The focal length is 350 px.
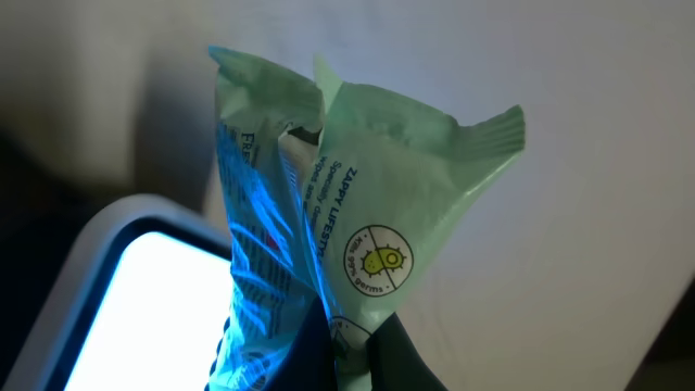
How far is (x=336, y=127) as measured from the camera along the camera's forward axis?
0.296 ft

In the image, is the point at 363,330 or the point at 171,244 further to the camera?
the point at 171,244

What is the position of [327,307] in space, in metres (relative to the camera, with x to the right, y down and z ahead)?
(-0.004, 0.025, 0.078)

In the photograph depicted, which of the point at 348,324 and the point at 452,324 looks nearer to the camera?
the point at 348,324

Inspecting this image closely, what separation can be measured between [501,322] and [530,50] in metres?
0.26

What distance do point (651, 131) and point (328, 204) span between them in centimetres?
33.2

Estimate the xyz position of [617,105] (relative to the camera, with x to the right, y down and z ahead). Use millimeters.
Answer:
(212, -68, 270)

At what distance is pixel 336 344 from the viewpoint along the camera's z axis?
7.5 cm

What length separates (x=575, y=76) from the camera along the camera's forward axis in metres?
0.25

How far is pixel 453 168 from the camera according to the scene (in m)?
0.08

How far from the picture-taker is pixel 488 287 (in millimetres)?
324

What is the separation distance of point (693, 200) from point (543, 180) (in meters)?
0.17

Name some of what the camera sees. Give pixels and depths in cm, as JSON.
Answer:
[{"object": "packet", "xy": [374, 206], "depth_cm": 8.1}]

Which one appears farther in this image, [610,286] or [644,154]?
[610,286]

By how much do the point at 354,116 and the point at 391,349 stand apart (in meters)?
0.06

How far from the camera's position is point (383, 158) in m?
0.09

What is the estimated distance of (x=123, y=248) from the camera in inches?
4.50

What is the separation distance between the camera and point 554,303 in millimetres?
353
